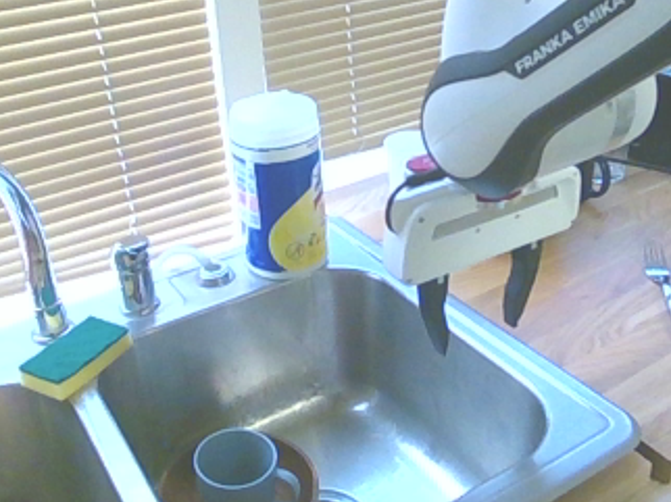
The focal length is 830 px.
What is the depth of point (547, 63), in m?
0.49
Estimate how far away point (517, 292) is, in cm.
78.8
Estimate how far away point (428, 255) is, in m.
0.70
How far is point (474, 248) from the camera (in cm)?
72.4
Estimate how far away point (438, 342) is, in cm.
76.3
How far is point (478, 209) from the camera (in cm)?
71.3
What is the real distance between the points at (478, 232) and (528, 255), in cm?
8.3
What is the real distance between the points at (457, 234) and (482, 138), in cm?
19.3
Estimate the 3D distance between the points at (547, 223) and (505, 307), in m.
0.10
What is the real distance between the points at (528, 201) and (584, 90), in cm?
27.8
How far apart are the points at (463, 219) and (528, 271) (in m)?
0.12
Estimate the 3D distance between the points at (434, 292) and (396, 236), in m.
0.08
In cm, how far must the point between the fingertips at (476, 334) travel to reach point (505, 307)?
4.3
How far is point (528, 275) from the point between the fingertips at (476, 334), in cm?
7.5
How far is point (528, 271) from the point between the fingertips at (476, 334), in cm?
7.8
